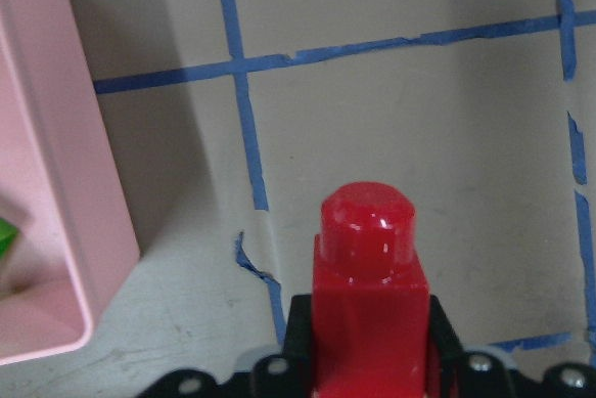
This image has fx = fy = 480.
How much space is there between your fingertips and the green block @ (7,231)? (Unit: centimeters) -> 29.5 centimeters.
